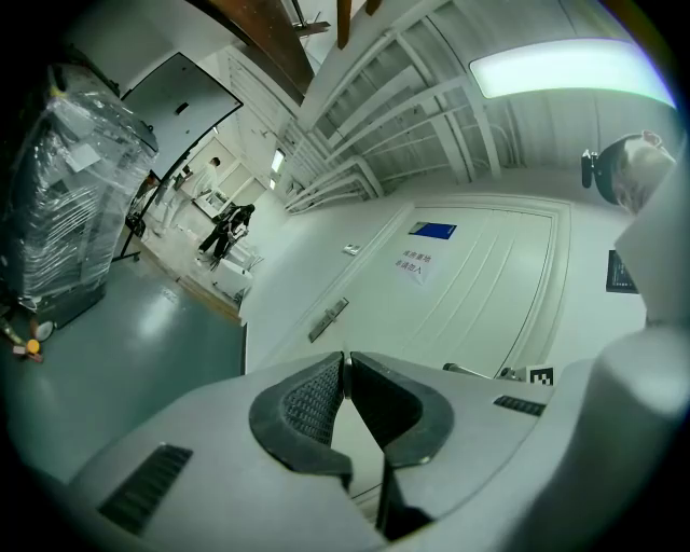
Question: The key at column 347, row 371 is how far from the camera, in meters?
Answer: Roughly 0.095 m.

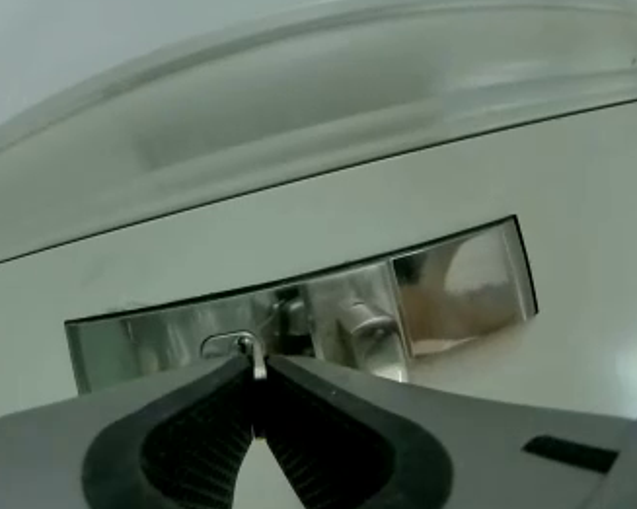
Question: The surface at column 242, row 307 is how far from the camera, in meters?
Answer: Roughly 0.175 m.

